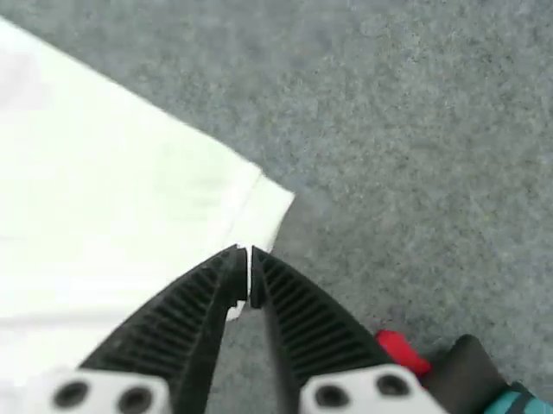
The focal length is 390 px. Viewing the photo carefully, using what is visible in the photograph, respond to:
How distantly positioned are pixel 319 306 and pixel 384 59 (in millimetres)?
136

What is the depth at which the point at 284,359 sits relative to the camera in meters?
0.087

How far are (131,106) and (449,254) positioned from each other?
17.1 cm

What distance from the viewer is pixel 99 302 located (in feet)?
0.562

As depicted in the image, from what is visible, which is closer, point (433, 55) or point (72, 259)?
point (72, 259)

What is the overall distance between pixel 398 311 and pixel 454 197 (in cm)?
6.6

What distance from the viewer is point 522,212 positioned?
21.2 centimetres

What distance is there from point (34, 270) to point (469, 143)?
21.3 centimetres

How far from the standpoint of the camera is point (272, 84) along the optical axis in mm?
179

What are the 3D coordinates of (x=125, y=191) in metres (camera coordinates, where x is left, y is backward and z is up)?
(0.063, -0.169, 0.005)

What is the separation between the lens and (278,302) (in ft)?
0.348

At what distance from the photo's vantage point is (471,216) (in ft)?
0.675

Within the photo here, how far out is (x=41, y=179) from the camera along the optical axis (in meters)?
0.162

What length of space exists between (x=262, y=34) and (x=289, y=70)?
0.019 m

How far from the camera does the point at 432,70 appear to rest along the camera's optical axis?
7.67 inches

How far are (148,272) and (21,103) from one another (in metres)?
0.086

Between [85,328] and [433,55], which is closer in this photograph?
[85,328]

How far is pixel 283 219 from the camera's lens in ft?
0.608

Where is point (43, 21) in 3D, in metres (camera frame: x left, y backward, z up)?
(0.092, -0.158, 0.073)

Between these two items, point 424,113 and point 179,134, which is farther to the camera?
point 424,113

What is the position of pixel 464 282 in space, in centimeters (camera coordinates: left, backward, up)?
(-10.2, -20.8, -4.2)
